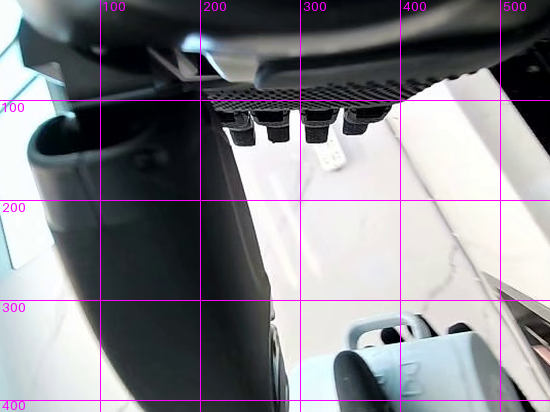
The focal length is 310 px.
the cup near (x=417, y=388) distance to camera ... 142 millimeters
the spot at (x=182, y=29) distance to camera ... 47 millimeters
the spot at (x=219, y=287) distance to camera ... 65 millimeters
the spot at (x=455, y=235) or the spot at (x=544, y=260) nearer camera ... The spot at (x=544, y=260)
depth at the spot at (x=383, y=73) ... 55 millimeters
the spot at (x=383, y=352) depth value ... 165 millimeters
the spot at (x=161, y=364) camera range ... 66 millimeters
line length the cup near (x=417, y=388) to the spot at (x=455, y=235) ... 713 millimeters
